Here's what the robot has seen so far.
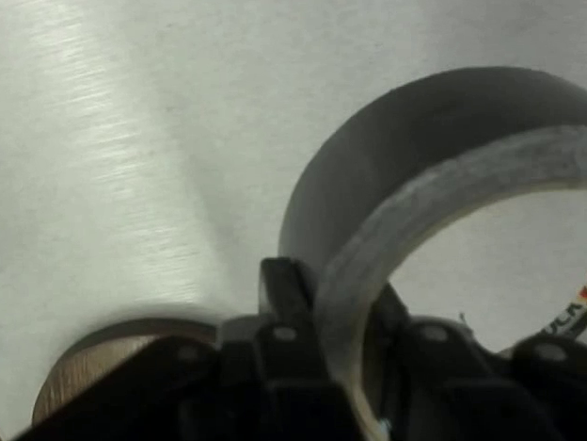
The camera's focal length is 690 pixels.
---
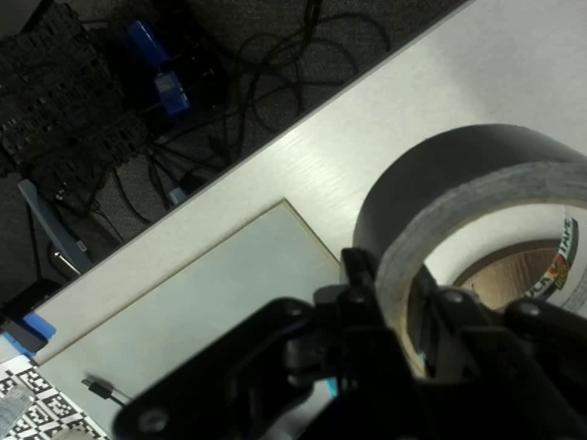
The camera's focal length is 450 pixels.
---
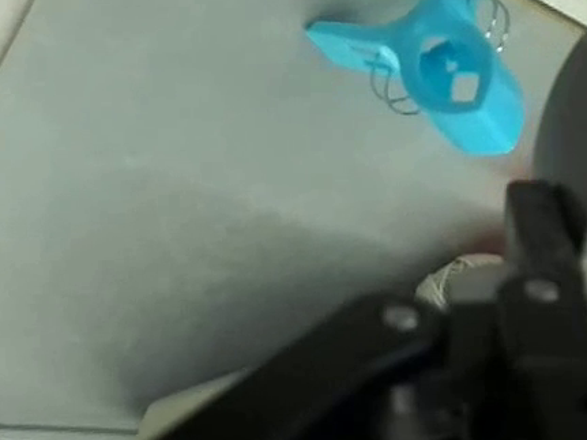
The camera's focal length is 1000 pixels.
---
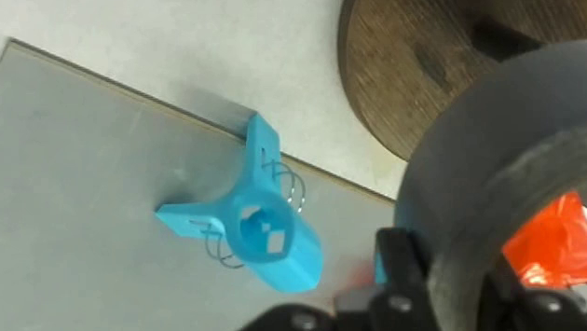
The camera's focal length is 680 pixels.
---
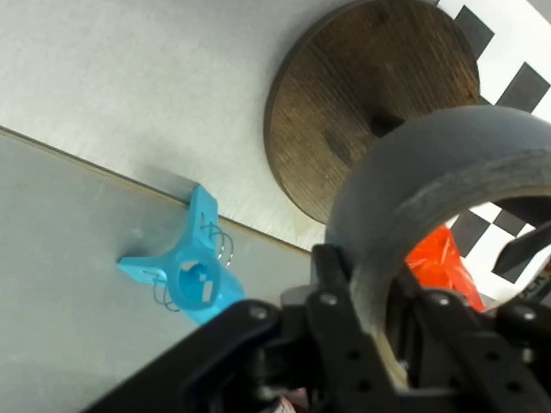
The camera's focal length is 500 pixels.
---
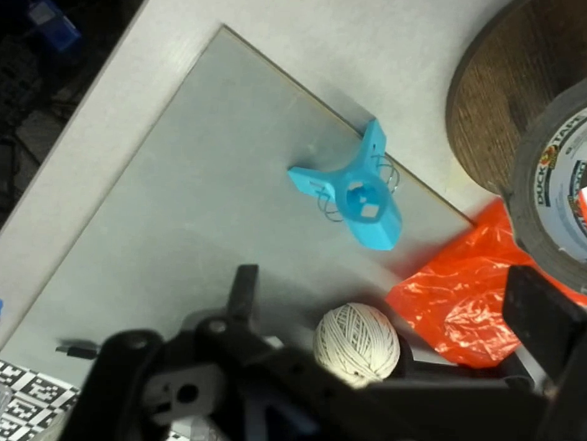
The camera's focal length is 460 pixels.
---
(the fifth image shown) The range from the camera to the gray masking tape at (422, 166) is 137 millimetres.
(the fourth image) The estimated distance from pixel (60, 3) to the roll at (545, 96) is 259 millimetres.
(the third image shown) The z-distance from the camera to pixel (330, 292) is 540 millimetres.
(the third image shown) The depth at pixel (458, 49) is 355 millimetres.
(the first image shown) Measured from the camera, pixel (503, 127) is 126 millimetres away.
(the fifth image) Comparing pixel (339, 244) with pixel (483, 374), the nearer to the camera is pixel (483, 374).
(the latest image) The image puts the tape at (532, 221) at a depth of 231 millimetres.
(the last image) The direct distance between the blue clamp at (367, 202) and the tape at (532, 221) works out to 99 millimetres.
